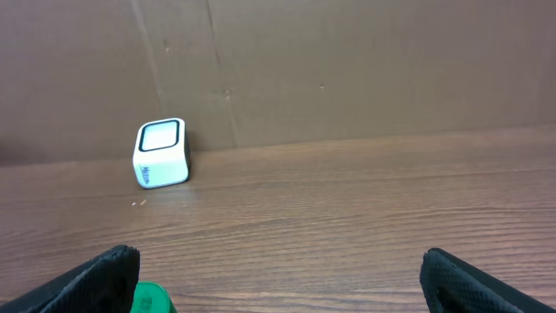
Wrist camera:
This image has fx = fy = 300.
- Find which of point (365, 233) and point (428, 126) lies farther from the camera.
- point (428, 126)
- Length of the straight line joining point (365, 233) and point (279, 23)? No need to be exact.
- roughly 0.39 metres
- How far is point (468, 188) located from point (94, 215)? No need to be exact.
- roughly 0.57 metres
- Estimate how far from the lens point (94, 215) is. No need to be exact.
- roughly 0.48 metres
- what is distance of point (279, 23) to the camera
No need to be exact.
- roughly 0.54 metres
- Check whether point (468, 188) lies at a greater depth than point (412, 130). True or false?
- false
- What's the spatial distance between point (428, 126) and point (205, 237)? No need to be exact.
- roughly 0.48 metres
